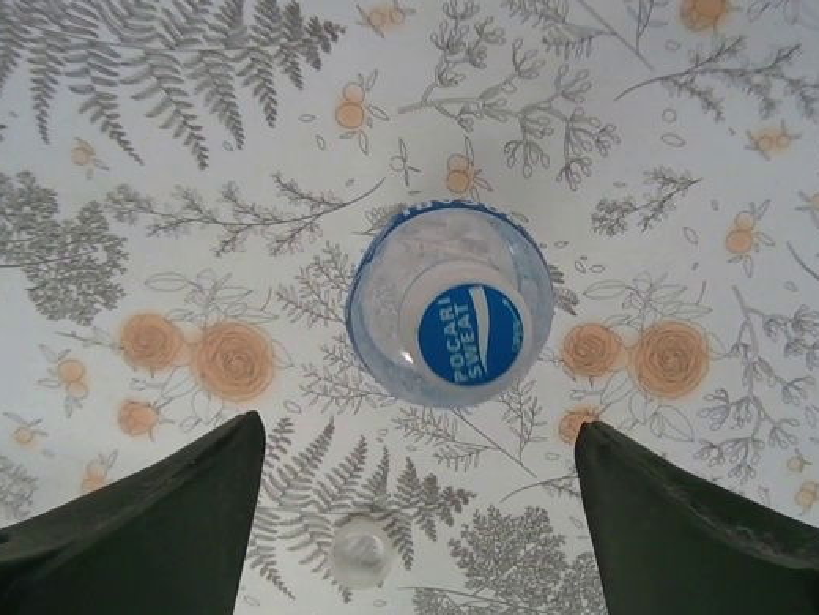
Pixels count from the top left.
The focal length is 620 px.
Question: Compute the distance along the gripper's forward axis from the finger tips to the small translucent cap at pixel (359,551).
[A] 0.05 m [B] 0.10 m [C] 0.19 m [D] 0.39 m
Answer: [A]

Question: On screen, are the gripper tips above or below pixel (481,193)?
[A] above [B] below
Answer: [B]

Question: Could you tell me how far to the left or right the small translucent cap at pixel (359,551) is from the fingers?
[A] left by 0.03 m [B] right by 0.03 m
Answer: [A]

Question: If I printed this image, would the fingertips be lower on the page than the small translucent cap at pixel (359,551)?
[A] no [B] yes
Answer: [A]

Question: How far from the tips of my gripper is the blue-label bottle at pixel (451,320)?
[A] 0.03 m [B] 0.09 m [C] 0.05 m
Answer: [A]

